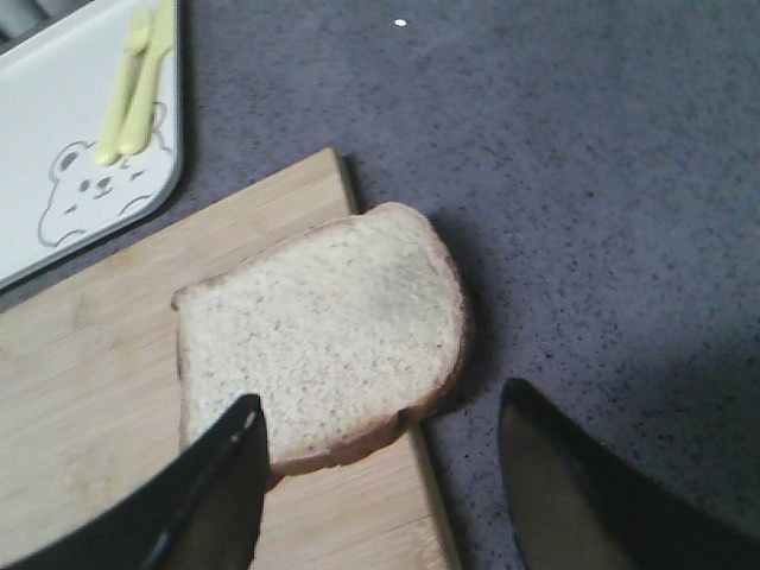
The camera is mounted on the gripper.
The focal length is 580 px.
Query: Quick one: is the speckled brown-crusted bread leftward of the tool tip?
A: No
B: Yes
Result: B: Yes
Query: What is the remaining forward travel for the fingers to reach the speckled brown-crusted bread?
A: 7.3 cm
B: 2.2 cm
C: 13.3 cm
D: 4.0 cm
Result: C: 13.3 cm
